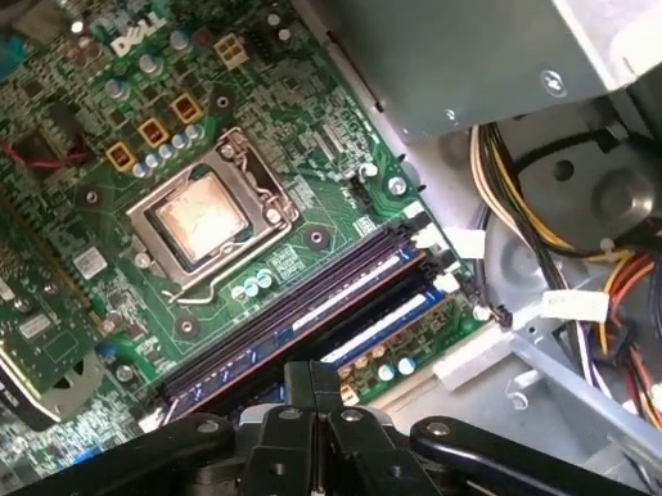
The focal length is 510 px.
1. open gripper how much for the CPU socket, in cm? No need to be exact. Tell me briefly.
Approximately 7 centimetres.
2. How far does the CPU socket lie from the point of view of this shot, in cm? No need to be exact. Tell me briefly.
The camera is 23 centimetres from the CPU socket.
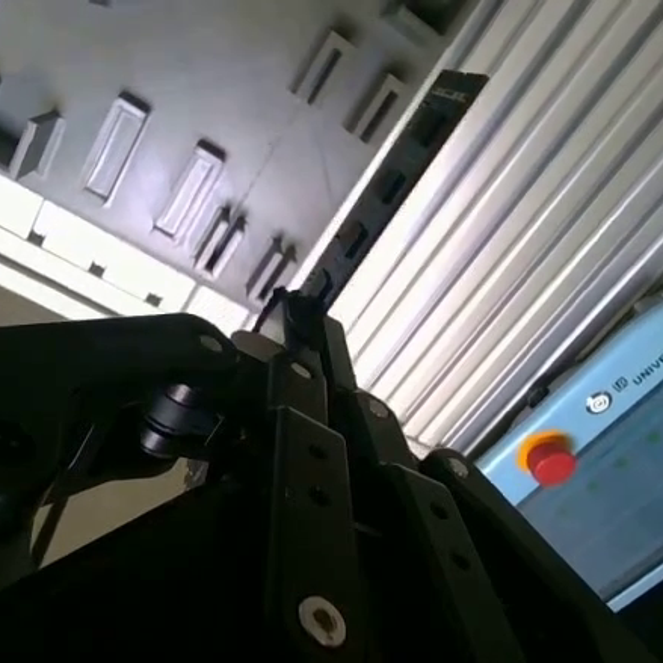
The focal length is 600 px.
3. open gripper how much for the red button, in cm? No need to be exact. Tell me briefly.
Approximately 3 centimetres.
4. How far does the red button lie from the point of view of this shot, in cm? No need to be exact. Tell me briefly.
The camera is 39 centimetres from the red button.
